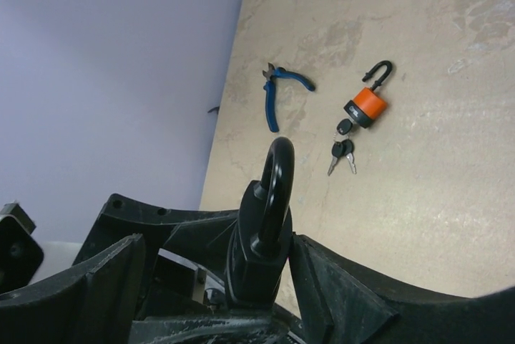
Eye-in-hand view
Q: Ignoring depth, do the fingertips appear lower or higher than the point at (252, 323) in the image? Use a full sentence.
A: The fingertips are higher in the image.
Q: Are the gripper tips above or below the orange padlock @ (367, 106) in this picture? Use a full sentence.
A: In the picture, the gripper tips are below the orange padlock @ (367, 106).
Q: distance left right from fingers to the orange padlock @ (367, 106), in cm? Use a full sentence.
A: The sideways correction needed to align the end effector with the orange padlock @ (367, 106) is 20.3 cm right.
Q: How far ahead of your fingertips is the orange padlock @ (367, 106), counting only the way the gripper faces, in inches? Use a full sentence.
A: The gripper's remaining advance to be level with the orange padlock @ (367, 106) is 10.9 in.
